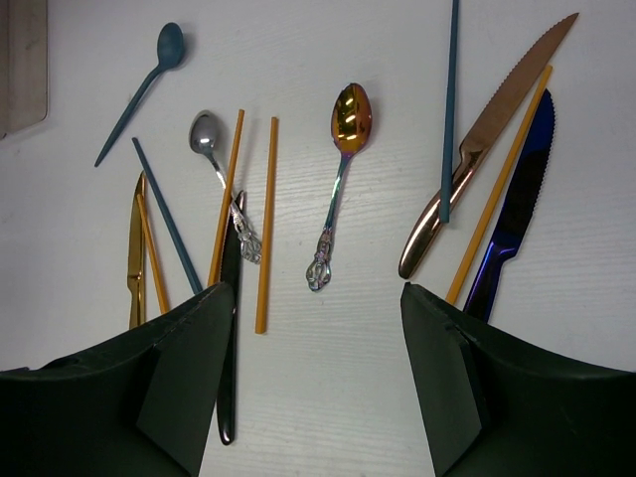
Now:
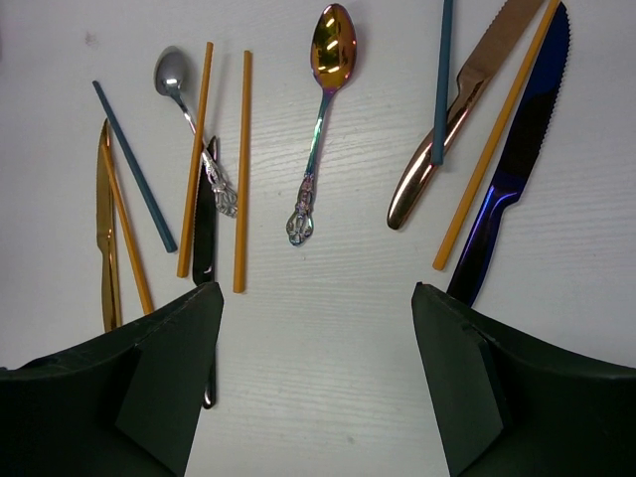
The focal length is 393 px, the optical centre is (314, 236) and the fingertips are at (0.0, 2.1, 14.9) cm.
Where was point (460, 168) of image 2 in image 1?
[464, 226]
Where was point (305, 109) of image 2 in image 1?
[325, 170]
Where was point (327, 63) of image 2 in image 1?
[345, 131]
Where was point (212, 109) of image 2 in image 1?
[241, 167]
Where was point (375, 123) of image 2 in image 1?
[387, 184]
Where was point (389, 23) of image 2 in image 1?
[400, 99]
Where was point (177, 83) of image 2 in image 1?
[210, 143]
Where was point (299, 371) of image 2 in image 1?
[315, 409]
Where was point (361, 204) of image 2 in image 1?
[374, 255]
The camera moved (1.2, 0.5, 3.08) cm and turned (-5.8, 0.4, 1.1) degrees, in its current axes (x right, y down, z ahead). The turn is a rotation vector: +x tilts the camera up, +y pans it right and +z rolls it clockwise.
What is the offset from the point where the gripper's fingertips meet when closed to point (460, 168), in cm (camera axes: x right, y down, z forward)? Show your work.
Same point in image 1: (464, 226)
Lens distortion: small
Without the rotation = (464, 226) rotated by (5.8, -0.4, -1.1) degrees = (461, 183)
Parallax in y = 183 − 168 = 15 px
Pixels from centre = 183 − 236 = -53 px
Depth = (focal length × move down − pixels from centre × move ahead) ÷ parallax = (393 × 0.5 − (-53) × 3.08) ÷ 15 = (196.5 − (-163.24)) ÷ 15 = 359.74 ÷ 15 = 24.0 cm
Right of the camera = (x − centre x) × depth ÷ focal length = (460 − 314) × 24.0 ÷ 393 = 8.9 cm
Down from the camera = (y − centre y) × depth ÷ focal length = (168 − 236) × 24.0 ÷ 393 = -4.2 cm
From the fingertips = (right, down, depth) − fingertips = (8.9, -4.2, 24.0) − (0.0, 2.1, 14.9) = (8.9, -6.3, 9.1) cm
Would the fingertips close on that exact spot? no
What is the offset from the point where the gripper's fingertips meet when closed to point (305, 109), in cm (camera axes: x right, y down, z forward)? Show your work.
Same point in image 1: (325, 170)
Lens distortion: small
Without the rotation = (325, 170) rotated by (5.8, -0.4, -1.1) degrees = (321, 128)
Parallax in y = 128 − 109 = 19 px
Pixels from centre = 128 − 236 = -108 px
Depth = (focal length × move down − pixels from centre × move ahead) ÷ parallax = (393 × 0.5 − (-108) × 3.08) ÷ 19 = (196.5 − (-332.64)) ÷ 19 = 529.14 ÷ 19 = 27.8 cm
Right of the camera = (x − centre x) × depth ÷ focal length = (305 − 314) × 27.8 ÷ 393 = -0.6 cm
Down from the camera = (y − centre y) × depth ÷ focal length = (109 − 236) × 27.8 ÷ 393 = -9.0 cm
From the fingertips = (right, down, depth) − fingertips = (-0.6, -9.0, 27.8) − (0.0, 2.1, 14.9) = (-0.6, -11.1, 12.9) cm
Would the fingertips close on that exact spot? no
